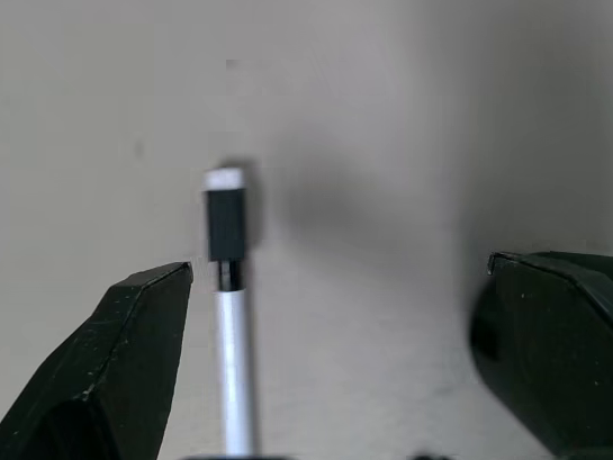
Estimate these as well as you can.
(1) What's the distance from my viewpoint to the thin marker at x=232, y=301, in centimetres? Roughly is fine.
Solution: 15
(2) From the camera, how far is point x=354, y=250, in centimetres? Roughly is fine.
Solution: 16
(3) Checking: how far is point x=223, y=168 from my camera right now, in centimetres? Roughly is fine.
Solution: 15
